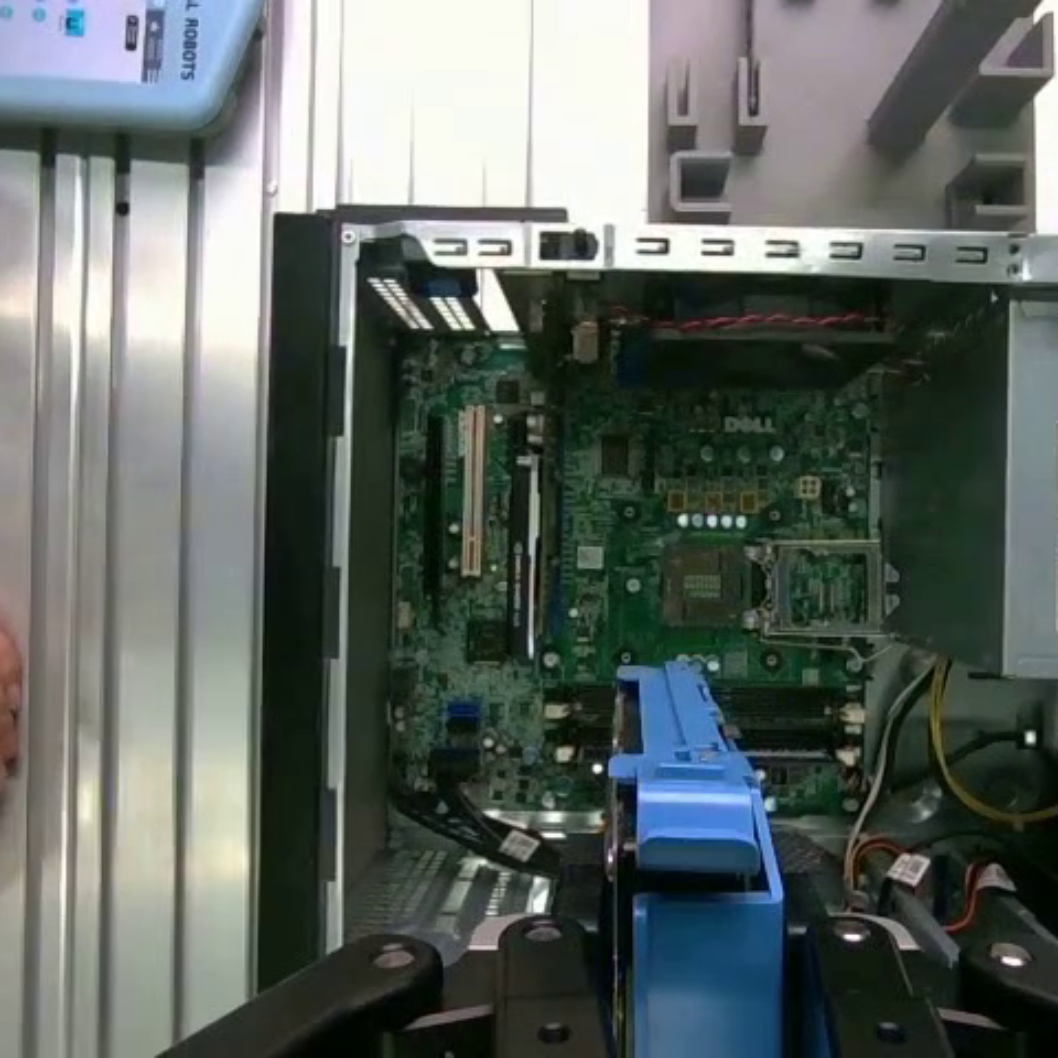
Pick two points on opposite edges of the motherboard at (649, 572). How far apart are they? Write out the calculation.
Actual span ≈ 24.6 cm
Edge pixels: (396, 568), (881, 576)
Span in the image = √((881 - 396)² + (576 - 568)²) = 485 px
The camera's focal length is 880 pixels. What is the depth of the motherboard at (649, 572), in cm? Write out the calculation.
Depth = focal length × actual span / span in the image = 880 × 24.6 / 485 = 44.6 cm
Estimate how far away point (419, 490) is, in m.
0.448
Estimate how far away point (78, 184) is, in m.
0.470
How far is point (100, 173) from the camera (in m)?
0.470
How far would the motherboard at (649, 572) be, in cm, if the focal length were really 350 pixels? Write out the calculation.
Depth = focal length × actual span / span in the image = 350 × 24.6 / 485 = 17.8 cm
